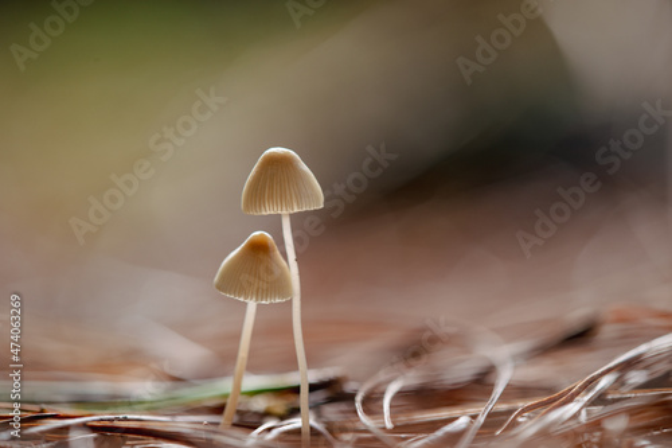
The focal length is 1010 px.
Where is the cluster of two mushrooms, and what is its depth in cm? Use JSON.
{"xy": [266, 261], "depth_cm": 12.8}
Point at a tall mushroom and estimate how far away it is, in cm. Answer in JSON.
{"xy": [285, 199], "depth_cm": 12.6}
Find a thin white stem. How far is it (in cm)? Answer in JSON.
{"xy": [299, 331], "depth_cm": 13.2}
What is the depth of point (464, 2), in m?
0.20
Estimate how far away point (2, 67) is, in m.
0.18
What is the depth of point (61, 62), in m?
0.18
